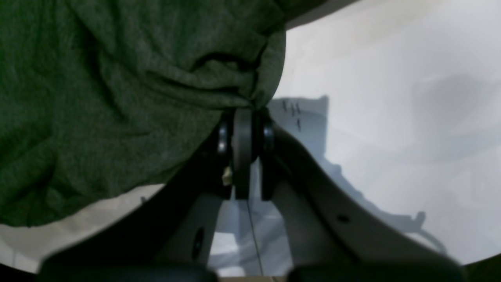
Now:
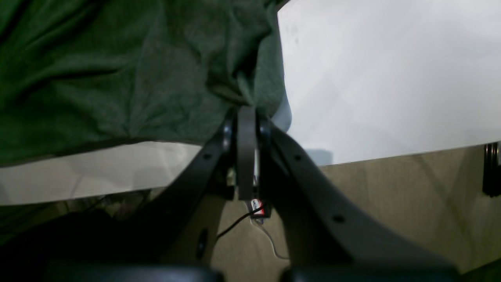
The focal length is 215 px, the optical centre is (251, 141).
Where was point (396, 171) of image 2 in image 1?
hidden
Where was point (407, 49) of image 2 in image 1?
[466, 145]
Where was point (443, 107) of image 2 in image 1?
[494, 220]
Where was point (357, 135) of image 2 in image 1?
hidden
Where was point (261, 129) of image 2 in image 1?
on the gripper
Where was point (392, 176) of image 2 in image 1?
hidden
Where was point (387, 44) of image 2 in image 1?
[438, 135]
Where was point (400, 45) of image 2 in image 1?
[458, 138]
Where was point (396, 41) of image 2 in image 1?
[453, 132]
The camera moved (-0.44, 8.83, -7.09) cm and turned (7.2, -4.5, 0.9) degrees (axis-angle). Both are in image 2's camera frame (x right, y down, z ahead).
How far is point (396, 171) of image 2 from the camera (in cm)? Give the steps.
Match in image 1: hidden, so can't triangulate
Estimated depth ≈ 89.3 cm
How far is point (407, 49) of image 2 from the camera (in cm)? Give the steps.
Match in image 1: (466, 145)
Lens distortion: small
Corrected for the turn = (466, 145) rotated by (-7.2, 4.5, -0.9) degrees = (505, 170)
Shift in y = 170 − 49 = 121 px
Pixels from centre = 170 − 141 = 29 px
Depth = (focal length × move down − pixels from centre × move ahead) / shift = (215 × 8.83 − 29 × (-7.09)) / 121 = (1898.45 − (-205.61)) / 121 = 2104.06 / 121 = 17.4 cm
